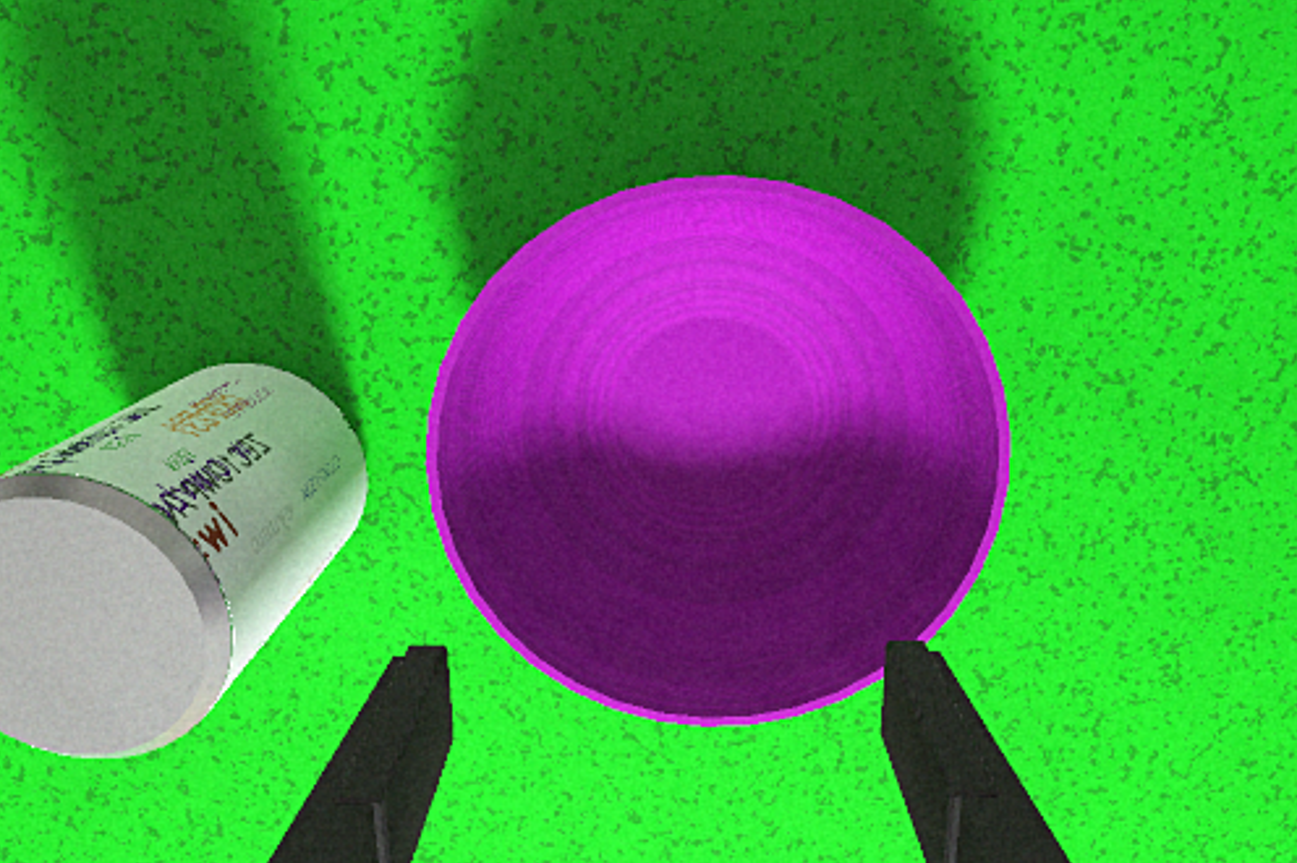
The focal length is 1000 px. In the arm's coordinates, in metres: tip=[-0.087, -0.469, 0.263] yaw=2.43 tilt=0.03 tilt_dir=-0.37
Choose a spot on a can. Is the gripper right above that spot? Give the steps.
Can: pixel (139, 560)
Going straight down, the gripper lands at: (680, 395)
Offset right in the picture ~ -0.120 m
Offset up in the picture ~ -0.008 m
Picture right, in the arm's axes = (cos(yaw), sin(yaw)) = (cos(2.43), sin(2.43)) = (-0.757, 0.653)
Picture up, in the arm's axes = (-sin(yaw), cos(yaw)) = (-0.653, -0.757)
Move = offset right * picture right + offset up * picture up = -0.120 * (-0.757, 0.653) + (-0.008) * (-0.653, -0.757) = (0.096, -0.072) m
Target = tip + move = (-0.087, -0.469) + (0.096, -0.072) = (0.009, -0.541) m
Distance to move = sqrt(0.096**2 + (-0.072)**2) = 0.120 m
Lined up (within 0.02 m)? 0.120 >= 0.02, so no
